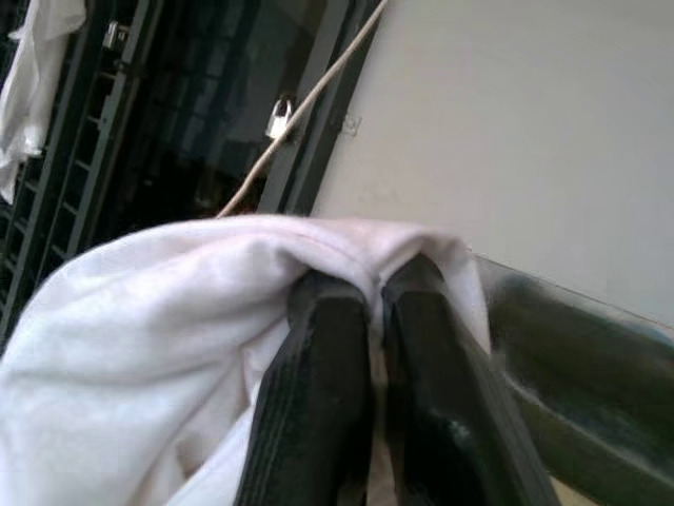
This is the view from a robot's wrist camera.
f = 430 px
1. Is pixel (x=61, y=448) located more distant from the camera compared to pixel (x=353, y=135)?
no
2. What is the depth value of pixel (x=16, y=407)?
Roughly 96 millimeters.
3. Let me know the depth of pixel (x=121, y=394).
Maybe 91 millimeters.
